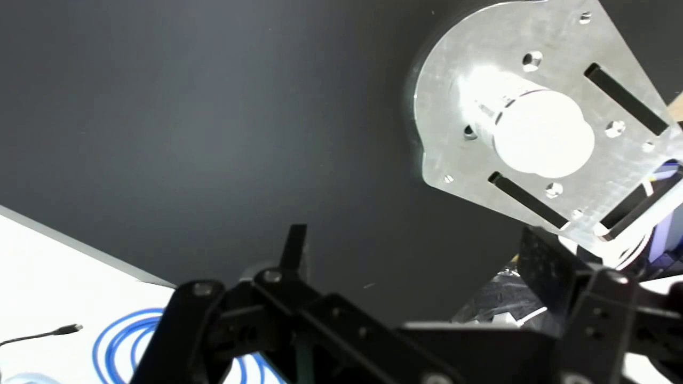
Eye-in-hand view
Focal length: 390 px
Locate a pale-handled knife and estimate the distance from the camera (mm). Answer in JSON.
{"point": null, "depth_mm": null}

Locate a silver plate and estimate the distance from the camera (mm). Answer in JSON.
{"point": [441, 122], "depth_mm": 333}

